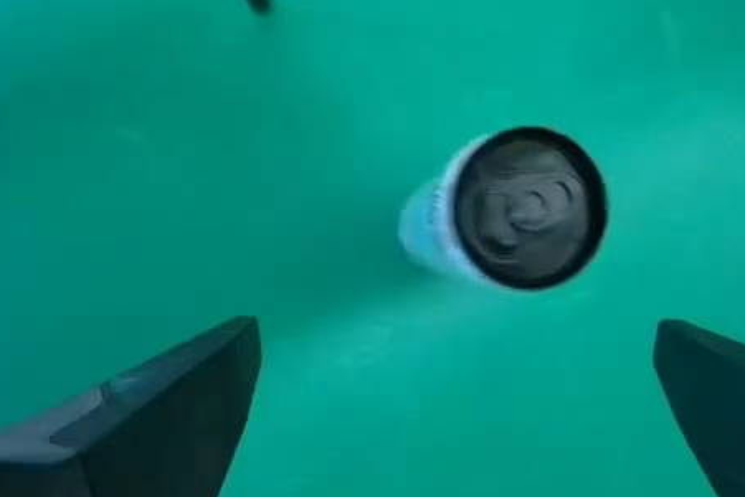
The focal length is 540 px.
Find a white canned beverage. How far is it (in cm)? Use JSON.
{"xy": [502, 223], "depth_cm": 18.5}
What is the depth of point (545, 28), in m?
0.341
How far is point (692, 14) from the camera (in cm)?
35.5
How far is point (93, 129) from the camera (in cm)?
30.6
